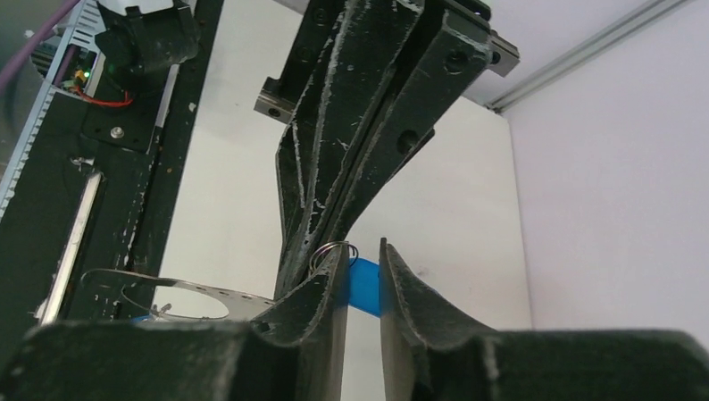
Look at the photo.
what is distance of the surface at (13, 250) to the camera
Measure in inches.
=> 15.5in.
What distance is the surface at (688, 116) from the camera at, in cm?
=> That's 62.6cm.
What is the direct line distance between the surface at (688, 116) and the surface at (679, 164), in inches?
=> Around 3.3in.
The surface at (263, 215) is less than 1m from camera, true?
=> Yes
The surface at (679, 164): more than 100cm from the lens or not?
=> No
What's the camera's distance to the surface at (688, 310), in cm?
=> Approximately 56.8cm.
